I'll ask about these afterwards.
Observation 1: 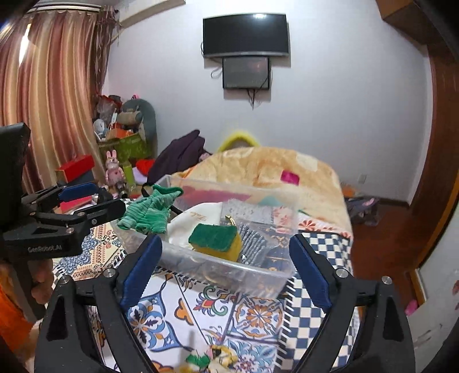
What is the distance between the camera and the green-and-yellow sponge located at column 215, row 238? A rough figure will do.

Around 20 centimeters

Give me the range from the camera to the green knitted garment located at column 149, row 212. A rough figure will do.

Around 23 centimeters

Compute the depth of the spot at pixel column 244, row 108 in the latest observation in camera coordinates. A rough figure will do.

Around 144 centimeters

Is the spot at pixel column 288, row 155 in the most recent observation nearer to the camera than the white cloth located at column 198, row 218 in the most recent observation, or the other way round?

The white cloth located at column 198, row 218 in the most recent observation

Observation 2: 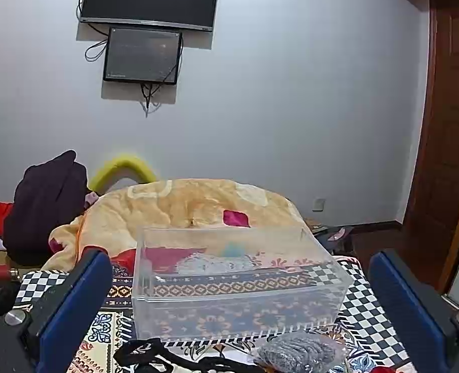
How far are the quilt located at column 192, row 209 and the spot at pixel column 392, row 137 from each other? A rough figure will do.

Around 185 centimeters

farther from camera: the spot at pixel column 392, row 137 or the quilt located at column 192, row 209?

The spot at pixel column 392, row 137

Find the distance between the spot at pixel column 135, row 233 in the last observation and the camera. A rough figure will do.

Around 86 centimeters

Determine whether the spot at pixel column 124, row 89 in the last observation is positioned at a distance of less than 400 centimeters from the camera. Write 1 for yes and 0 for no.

1

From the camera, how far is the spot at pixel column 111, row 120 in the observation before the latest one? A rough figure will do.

Around 148 centimeters

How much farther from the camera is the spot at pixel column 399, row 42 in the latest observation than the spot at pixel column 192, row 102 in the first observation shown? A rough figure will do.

39 centimeters

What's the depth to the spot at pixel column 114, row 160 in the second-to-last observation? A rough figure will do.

Around 100 centimeters

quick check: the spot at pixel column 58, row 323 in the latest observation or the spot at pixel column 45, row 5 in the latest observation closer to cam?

The spot at pixel column 58, row 323 in the latest observation

